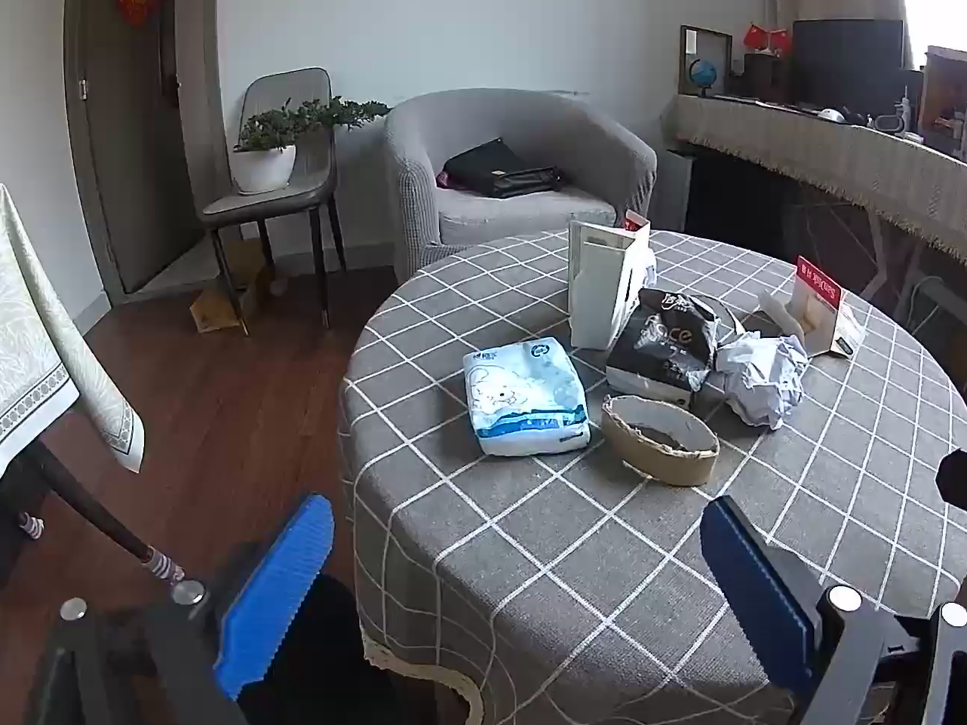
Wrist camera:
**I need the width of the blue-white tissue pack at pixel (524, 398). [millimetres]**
59 mm

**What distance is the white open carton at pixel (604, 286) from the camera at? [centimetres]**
26.9 cm

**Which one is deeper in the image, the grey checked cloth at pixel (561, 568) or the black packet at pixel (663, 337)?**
The black packet

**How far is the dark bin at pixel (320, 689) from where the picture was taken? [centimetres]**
49.6 cm

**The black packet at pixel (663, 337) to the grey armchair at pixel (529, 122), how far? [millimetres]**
1414 mm

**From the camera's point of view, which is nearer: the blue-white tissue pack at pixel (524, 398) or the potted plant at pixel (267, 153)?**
The blue-white tissue pack

